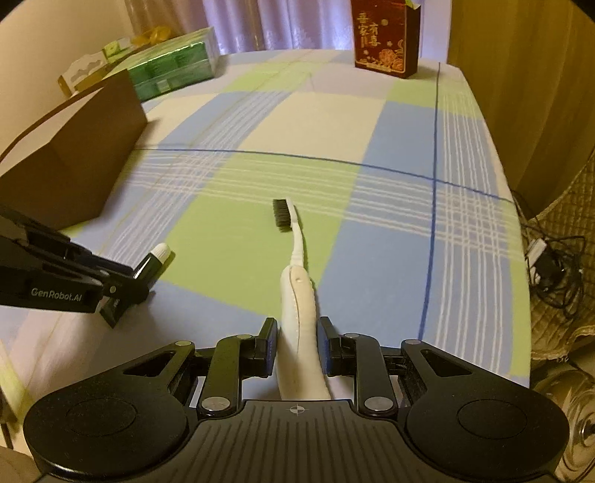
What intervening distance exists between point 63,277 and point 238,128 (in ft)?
0.961

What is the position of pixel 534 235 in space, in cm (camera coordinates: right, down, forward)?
(63.4, -5.8, 53.5)

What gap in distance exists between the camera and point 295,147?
0.951ft

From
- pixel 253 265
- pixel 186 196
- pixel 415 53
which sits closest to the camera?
pixel 253 265

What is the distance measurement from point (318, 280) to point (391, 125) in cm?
23.1

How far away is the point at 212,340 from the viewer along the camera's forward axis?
6.93 inches

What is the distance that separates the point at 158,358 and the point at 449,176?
28.1 centimetres

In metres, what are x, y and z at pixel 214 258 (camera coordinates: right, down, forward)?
(-0.065, 0.001, 0.216)

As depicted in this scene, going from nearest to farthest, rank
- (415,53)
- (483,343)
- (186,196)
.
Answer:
1. (483,343)
2. (186,196)
3. (415,53)

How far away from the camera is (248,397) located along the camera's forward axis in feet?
0.497

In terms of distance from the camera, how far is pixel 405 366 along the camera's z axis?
0.265 ft

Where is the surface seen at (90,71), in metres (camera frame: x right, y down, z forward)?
(-1.166, -1.059, 0.980)

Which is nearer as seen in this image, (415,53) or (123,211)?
(123,211)

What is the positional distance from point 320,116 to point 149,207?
23.5 cm

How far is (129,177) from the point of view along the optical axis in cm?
31.0

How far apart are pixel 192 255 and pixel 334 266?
0.379 feet

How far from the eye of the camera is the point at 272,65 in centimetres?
48.1

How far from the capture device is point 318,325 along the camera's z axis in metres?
0.126

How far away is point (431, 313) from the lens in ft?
0.553

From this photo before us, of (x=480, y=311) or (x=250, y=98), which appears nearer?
(x=480, y=311)

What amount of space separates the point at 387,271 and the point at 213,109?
36.7 cm

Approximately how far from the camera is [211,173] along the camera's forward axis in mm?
283

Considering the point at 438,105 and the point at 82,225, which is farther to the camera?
the point at 438,105
